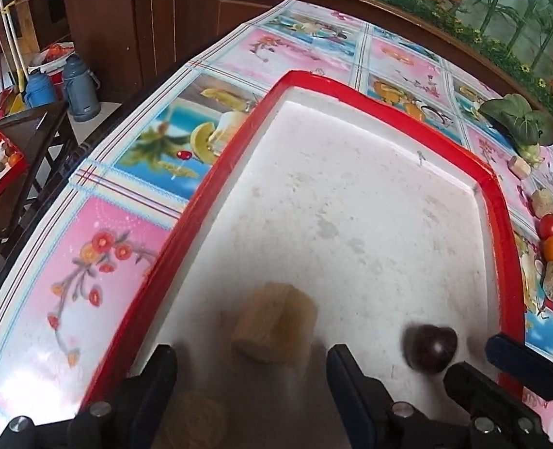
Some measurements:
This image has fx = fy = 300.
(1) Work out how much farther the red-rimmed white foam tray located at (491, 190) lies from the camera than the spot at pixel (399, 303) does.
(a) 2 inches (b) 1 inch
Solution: (a)
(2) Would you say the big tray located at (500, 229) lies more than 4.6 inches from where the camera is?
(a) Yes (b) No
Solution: (a)
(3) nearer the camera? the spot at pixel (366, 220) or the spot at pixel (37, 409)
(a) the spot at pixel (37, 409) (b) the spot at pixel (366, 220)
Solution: (a)
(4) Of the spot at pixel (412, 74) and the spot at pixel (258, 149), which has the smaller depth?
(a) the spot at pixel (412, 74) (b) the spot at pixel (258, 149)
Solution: (b)
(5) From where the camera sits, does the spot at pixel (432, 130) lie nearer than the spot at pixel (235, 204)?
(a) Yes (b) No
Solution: (b)
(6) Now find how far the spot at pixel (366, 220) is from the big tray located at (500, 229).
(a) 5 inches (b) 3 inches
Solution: (a)
